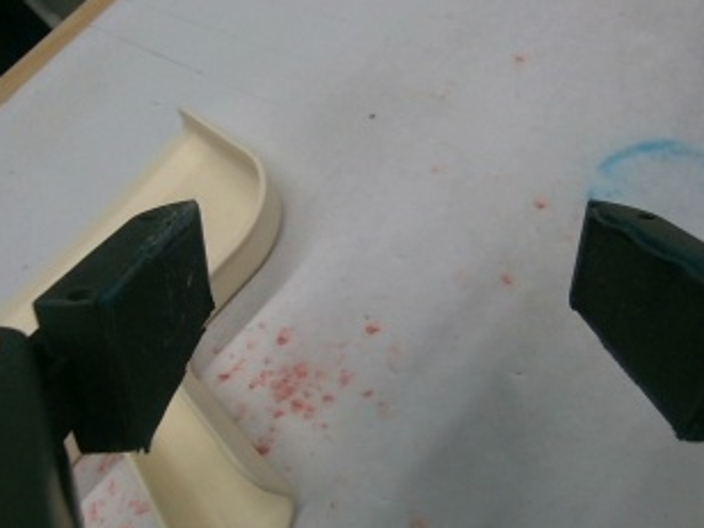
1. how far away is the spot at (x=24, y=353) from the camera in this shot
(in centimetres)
7.0 cm
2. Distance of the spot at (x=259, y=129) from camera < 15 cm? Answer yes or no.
no
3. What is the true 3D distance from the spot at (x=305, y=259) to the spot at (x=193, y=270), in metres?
0.087 m
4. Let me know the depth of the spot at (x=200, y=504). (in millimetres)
154 mm
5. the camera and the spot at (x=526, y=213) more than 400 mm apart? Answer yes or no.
no
